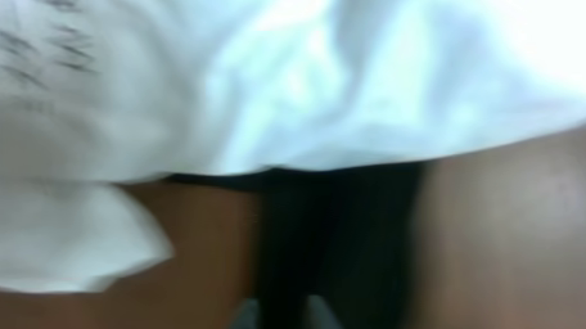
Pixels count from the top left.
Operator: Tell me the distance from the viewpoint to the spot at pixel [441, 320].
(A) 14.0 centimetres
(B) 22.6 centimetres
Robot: B
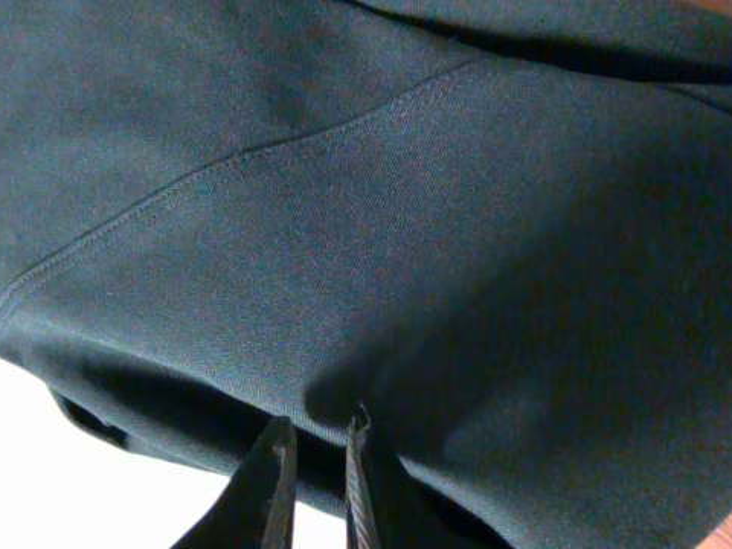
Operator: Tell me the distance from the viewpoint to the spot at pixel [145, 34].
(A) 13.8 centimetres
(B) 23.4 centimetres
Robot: A
